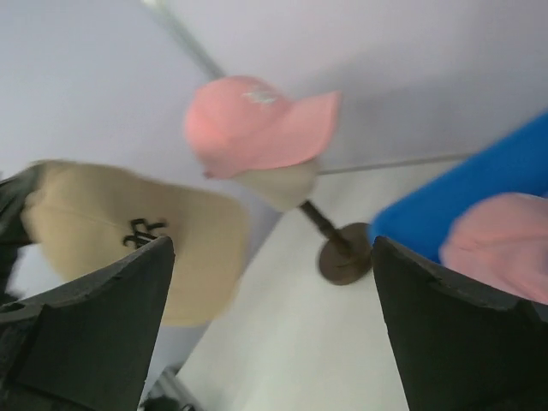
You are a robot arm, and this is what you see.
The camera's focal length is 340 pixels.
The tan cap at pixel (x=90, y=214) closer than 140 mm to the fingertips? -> No
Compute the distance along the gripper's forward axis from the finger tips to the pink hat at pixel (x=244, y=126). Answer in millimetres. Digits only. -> 320
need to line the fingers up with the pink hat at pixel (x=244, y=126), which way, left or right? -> left
